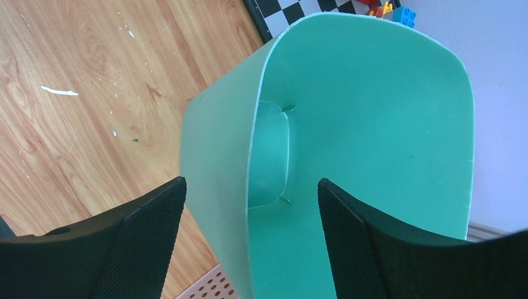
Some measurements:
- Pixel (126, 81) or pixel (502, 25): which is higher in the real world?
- Pixel (502, 25).
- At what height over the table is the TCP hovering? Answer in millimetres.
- Approximately 243 millimeters.
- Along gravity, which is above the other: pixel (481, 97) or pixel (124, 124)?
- Pixel (481, 97).
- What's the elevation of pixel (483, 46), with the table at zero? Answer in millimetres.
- Approximately 137 millimeters.
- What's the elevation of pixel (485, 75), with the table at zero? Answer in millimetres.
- Approximately 134 millimeters.
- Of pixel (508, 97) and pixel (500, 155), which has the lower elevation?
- Pixel (500, 155).
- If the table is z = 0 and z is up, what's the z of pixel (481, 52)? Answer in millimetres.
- Approximately 133 millimeters.
